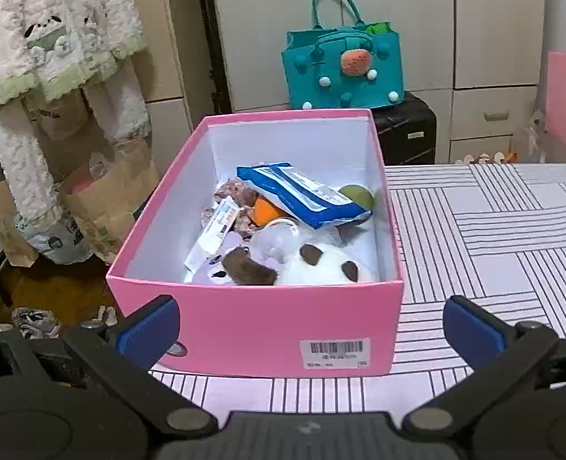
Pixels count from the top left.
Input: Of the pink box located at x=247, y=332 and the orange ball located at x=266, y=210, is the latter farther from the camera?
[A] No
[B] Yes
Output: B
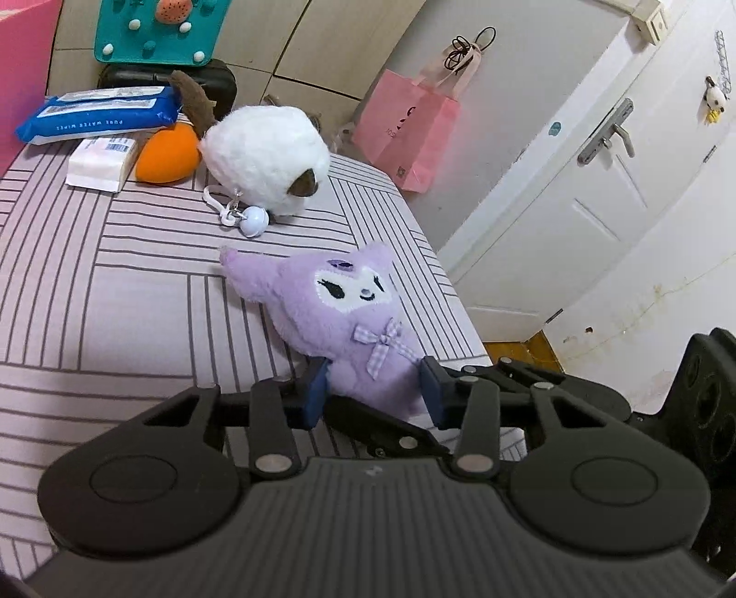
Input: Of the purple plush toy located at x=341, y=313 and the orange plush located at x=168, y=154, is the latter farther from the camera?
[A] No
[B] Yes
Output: B
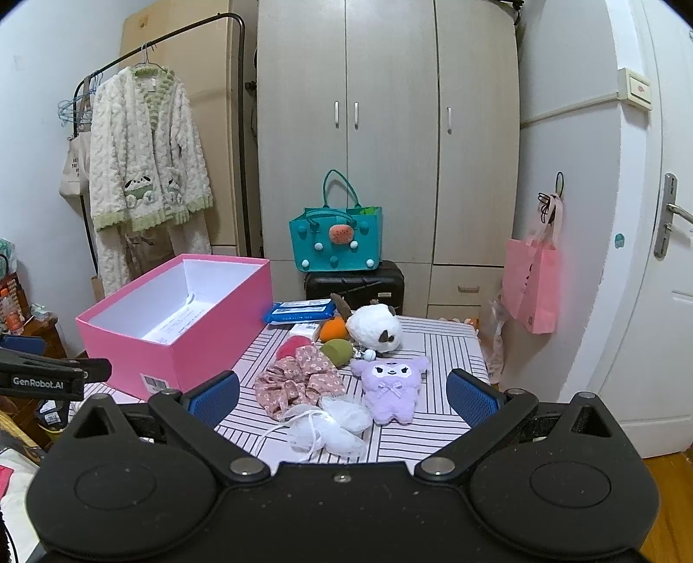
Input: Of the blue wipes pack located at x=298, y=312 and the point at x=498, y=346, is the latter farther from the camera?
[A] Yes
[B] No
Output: A
